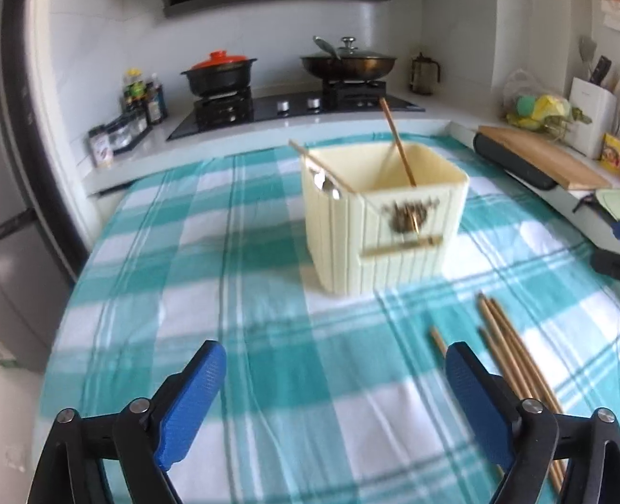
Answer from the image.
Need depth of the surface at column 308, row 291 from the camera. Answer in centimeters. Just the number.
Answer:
33.2
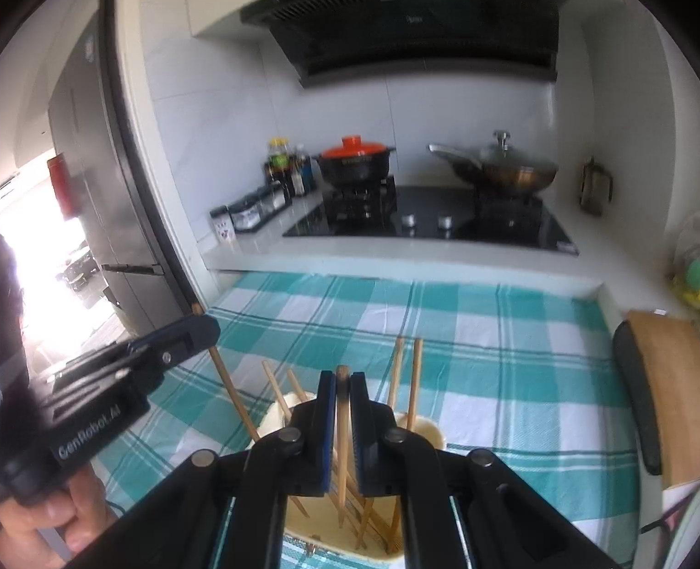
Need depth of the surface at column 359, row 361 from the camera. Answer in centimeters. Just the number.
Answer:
43.2
